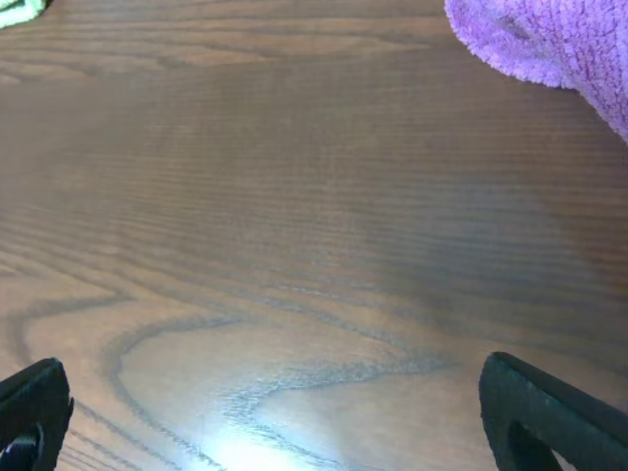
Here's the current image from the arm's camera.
Before approaching the purple cloth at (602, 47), the arm must first move 12.2 cm to the right and 6.9 cm up.
To be level with the purple cloth, the gripper must still advance 9.7 cm.
